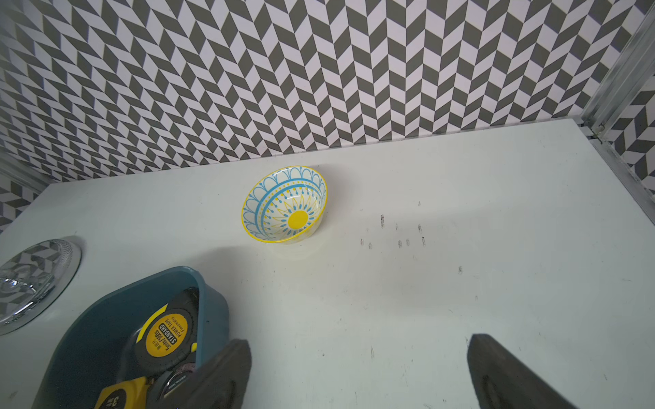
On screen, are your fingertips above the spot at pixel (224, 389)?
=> Yes.
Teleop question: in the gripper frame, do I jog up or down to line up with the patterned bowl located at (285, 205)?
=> Shift down.
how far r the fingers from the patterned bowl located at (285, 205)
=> 288 mm away.
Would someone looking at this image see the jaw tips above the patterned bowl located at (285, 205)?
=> No.
